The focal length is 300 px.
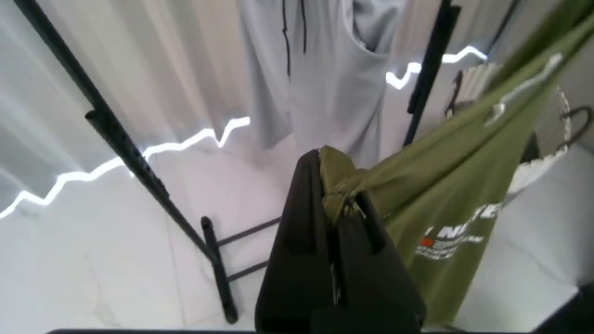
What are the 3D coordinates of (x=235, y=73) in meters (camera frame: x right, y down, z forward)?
(-0.251, -0.407, 1.303)

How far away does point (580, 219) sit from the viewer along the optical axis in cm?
114.6

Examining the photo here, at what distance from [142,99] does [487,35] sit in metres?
1.754

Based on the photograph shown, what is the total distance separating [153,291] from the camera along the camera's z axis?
1060 millimetres

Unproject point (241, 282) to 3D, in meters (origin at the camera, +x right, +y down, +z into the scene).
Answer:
(-0.183, 0.406, 1.071)

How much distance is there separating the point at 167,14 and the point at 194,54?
17.2 cm

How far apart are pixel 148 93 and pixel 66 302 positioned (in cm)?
81.2

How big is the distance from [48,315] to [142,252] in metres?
0.340

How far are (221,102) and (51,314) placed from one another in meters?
1.002

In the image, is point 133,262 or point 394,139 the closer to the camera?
point 133,262

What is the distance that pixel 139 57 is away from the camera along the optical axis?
1079 mm

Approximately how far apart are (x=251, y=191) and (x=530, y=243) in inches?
42.59

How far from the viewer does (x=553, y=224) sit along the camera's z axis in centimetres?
114.0

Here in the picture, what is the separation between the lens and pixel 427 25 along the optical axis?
1436 mm

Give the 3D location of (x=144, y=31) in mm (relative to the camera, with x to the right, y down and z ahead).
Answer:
(-507, -467, 1021)

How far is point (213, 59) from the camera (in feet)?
3.982

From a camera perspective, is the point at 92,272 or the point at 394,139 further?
the point at 394,139

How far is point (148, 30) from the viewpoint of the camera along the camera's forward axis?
1.026 metres

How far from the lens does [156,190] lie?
694 mm

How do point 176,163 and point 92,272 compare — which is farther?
point 176,163

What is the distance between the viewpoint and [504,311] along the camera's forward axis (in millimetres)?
965
